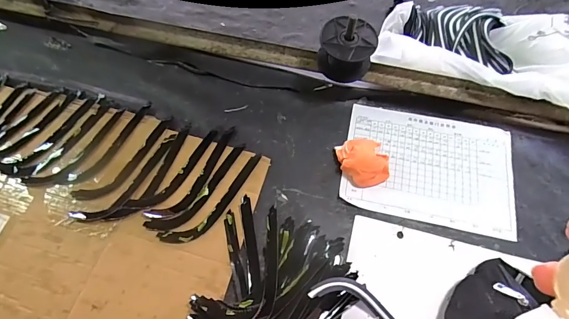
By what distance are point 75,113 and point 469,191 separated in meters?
0.729

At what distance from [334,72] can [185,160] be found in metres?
0.313

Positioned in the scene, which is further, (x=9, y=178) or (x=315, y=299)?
(x=9, y=178)

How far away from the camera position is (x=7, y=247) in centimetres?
55.1

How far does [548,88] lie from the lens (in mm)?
588

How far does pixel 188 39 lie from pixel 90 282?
471mm

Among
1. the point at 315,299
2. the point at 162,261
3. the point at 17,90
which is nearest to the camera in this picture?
the point at 315,299

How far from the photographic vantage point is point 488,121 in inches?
27.15

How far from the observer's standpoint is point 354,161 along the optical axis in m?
0.588

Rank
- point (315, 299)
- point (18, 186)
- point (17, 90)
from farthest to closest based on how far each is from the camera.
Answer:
point (17, 90) > point (18, 186) > point (315, 299)

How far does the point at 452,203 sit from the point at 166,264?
18.96 inches

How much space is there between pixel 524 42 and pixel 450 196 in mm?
377

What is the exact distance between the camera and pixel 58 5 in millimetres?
738

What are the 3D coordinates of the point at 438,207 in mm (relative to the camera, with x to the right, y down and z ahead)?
(261, 82, 601)

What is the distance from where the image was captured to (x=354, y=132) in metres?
0.667

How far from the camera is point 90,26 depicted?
0.735 meters

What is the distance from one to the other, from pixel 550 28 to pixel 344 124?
18.08 inches

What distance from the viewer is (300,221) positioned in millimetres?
575

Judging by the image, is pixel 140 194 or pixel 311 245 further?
pixel 140 194

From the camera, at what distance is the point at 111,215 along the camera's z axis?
0.577m

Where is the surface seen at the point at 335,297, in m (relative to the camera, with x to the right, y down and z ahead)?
(0.072, 0.194, 0.492)

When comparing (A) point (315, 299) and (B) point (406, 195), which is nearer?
(A) point (315, 299)

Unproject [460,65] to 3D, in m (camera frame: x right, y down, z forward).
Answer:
(0.313, -0.168, 0.641)
